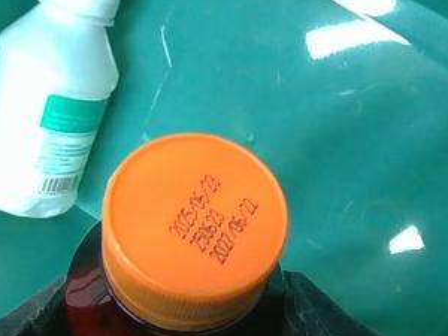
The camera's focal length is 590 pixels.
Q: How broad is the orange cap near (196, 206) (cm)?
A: Best guess: 3.0 cm.
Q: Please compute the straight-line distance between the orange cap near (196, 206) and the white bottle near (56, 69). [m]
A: Somewhere around 0.135 m.
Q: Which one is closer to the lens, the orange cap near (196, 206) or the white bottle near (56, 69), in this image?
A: The orange cap is the nearer one.
